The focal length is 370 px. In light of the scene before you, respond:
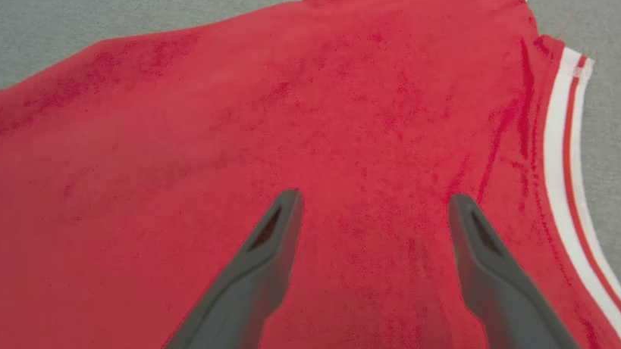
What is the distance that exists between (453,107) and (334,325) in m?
0.119

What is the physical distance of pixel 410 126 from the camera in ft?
0.588

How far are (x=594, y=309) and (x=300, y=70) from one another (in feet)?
0.563

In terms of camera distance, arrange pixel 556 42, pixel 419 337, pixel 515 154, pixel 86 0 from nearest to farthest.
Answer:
pixel 419 337, pixel 515 154, pixel 556 42, pixel 86 0

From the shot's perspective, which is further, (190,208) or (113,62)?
(113,62)

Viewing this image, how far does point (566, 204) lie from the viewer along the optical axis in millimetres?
154

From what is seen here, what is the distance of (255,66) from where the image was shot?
0.192 metres

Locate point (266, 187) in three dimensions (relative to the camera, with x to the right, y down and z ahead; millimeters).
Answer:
(-20, 6, 177)

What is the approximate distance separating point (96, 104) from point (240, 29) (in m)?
0.081

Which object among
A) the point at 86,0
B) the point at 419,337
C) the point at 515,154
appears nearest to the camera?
the point at 419,337

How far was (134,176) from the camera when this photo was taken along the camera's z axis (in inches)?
7.27

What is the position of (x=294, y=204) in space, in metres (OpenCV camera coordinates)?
(-0.004, 0.008, 0.101)

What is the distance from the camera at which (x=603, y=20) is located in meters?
0.203

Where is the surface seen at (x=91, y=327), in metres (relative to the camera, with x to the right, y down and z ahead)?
(-0.090, 0.063, 0.167)

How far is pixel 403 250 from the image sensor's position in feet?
0.510

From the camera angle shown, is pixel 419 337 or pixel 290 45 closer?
pixel 419 337

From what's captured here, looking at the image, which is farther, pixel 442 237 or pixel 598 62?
pixel 598 62

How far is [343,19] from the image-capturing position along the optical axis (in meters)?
0.194

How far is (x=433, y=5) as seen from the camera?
0.650 ft

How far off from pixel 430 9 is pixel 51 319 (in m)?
0.231

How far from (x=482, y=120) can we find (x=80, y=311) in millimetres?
201

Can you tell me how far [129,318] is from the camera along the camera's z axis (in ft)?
0.547

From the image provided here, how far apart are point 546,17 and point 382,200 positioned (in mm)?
165
